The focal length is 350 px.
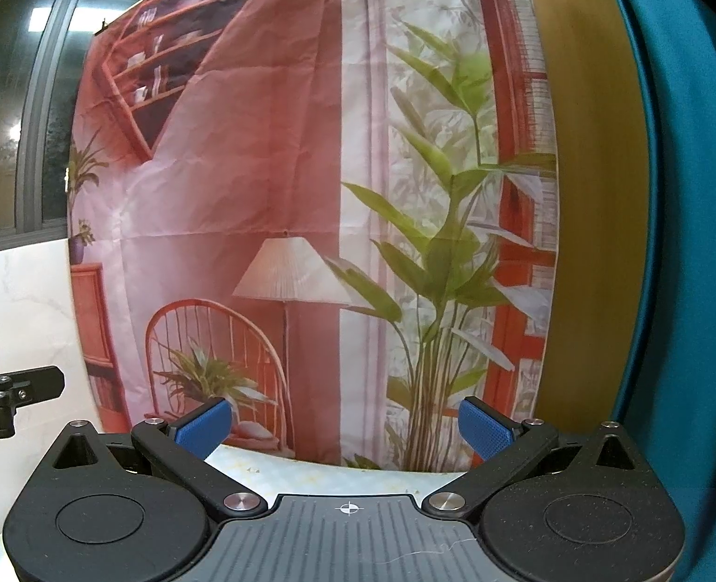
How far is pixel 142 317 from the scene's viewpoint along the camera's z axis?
2.512 feet

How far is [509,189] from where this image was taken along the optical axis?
1.821 feet

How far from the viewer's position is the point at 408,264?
2.028 ft

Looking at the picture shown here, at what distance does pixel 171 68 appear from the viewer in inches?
24.69

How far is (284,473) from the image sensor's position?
615 mm

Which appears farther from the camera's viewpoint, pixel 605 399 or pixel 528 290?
pixel 605 399

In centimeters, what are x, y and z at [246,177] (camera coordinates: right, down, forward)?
(-21.9, -23.0, 64.6)

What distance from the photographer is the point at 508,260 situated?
57.7 cm

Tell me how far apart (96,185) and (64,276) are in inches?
15.96

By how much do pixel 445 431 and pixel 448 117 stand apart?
60.3 cm

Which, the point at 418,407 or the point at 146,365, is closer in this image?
the point at 418,407

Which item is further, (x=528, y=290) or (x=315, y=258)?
(x=315, y=258)

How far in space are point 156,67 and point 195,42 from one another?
0.422 feet

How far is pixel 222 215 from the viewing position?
671 millimetres

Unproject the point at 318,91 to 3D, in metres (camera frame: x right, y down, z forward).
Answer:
(-0.072, -0.385, 0.590)

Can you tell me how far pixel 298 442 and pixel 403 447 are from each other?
0.24 meters

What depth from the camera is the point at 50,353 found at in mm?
842
